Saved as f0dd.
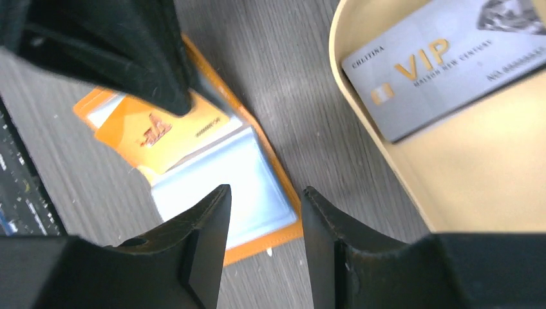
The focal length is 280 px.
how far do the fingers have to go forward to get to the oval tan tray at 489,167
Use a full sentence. Measured along the approach axis, the fingertips are short of the oval tan tray at 489,167 by 15 millimeters.
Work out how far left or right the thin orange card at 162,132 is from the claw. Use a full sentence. With respect to the gripper tips, the lateral displacement of the thin orange card at 162,132 is 68 millimeters to the left.
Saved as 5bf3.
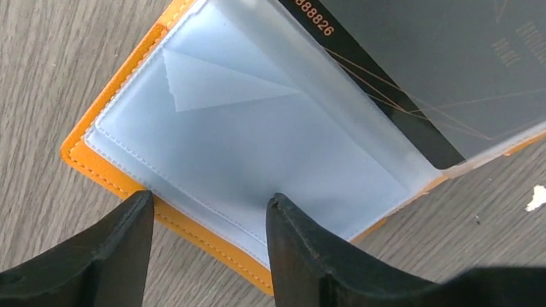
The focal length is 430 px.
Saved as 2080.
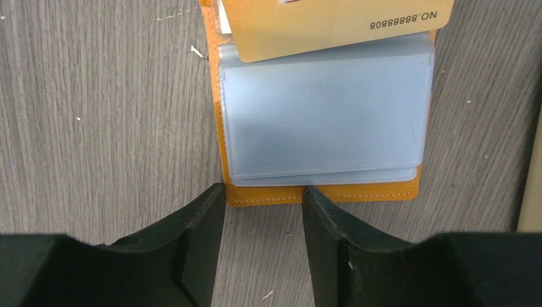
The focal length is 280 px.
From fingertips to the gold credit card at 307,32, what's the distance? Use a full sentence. From the end effector fingertips to the gold credit card at 307,32 it is 80 millimeters.
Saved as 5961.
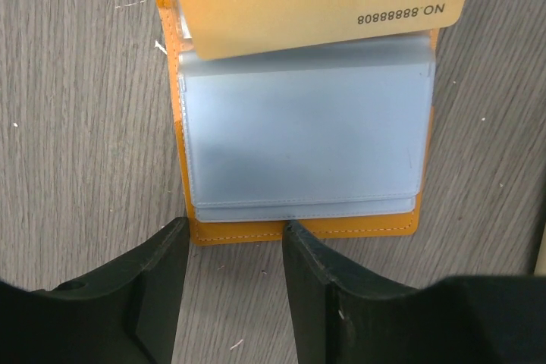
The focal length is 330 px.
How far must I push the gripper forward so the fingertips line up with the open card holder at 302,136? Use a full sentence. The approach-axis offset between the TCP and the open card holder at 302,136 is 12 millimeters.
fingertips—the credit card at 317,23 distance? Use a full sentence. The distance from the fingertips to the credit card at 317,23 is 88 millimeters.
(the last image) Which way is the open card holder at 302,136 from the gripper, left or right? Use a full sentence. The open card holder at 302,136 is positioned to the gripper's right.
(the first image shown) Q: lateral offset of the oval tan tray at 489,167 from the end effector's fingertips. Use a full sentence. Relative to the jaws, the side-to-side position of the oval tan tray at 489,167 is 130 millimeters to the right.
